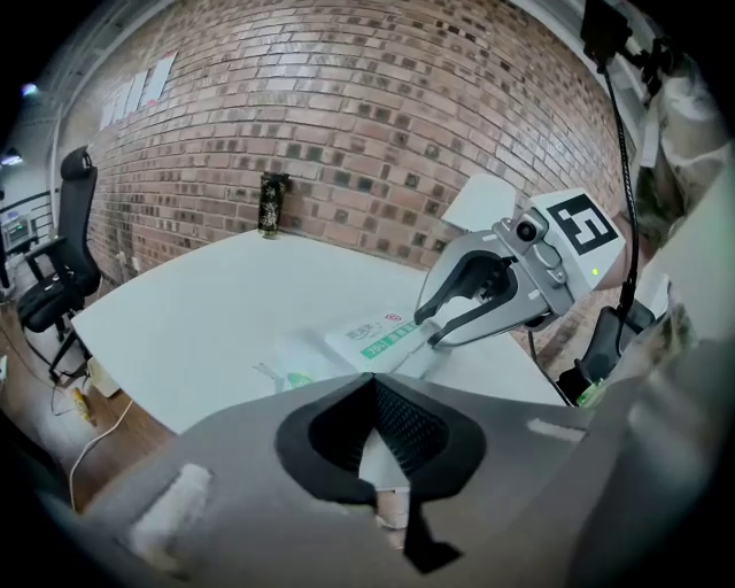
the spot at x=441, y=226 depth from viewpoint ... 22.4 inches
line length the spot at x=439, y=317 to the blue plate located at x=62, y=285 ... not found
dark can (x, y) ... x=272, y=204
